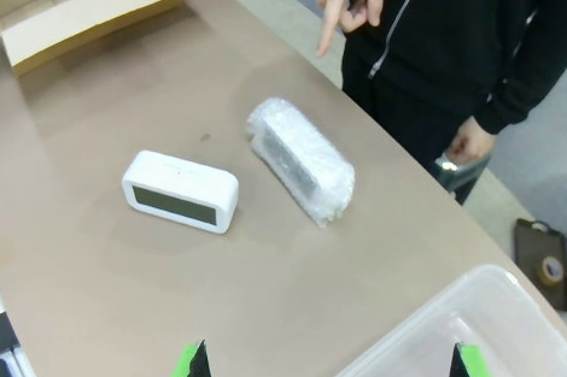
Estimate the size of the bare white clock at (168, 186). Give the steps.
Actual span ≈ 14.0 cm
Endpoints: (124, 174), (236, 206)
Span in the image = sqrt((236 - 124)^2 + (206 - 174)^2) = 116 px
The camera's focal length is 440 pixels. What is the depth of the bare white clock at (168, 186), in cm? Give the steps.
Distance = focal length * actual span / span in the image = 440 * 14.0 / 116 = 53.1 cm
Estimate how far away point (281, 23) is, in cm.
214.2
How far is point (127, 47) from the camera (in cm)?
69.2
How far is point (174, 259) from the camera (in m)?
0.52
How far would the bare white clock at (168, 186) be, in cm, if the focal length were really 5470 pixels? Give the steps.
Distance = focal length * actual span / span in the image = 5470 * 14.0 / 116 = 660.2 cm
